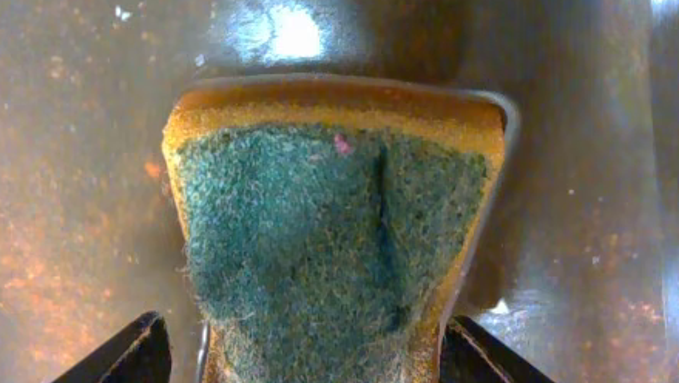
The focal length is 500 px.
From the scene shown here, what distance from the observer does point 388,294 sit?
0.080 meters

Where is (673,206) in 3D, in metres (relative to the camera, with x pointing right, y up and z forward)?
(0.060, -0.002, 0.095)

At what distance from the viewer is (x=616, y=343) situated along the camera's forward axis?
4.19 inches

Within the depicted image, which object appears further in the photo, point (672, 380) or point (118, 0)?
point (672, 380)

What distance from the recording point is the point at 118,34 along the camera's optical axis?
0.293 ft

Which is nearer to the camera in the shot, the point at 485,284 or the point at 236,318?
the point at 236,318

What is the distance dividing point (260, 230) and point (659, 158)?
0.071 meters

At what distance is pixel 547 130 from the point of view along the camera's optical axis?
3.61 inches

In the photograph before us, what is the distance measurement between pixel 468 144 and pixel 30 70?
0.083 m

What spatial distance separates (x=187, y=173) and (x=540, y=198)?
64 millimetres

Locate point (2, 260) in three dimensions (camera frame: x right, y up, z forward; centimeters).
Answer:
(-7.6, -1.6, 10.8)

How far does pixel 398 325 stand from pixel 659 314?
5.7 centimetres

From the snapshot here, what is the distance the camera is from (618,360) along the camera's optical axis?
0.354 ft

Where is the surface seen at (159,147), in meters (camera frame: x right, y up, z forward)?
(-0.036, 0.009, 0.096)

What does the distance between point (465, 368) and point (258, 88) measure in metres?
0.056

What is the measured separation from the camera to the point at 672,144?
91mm

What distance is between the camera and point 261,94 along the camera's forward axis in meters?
0.076

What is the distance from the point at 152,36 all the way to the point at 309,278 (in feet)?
0.174

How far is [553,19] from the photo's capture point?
8.5 cm

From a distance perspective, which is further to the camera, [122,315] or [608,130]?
[122,315]

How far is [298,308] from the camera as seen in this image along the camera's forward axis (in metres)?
0.080
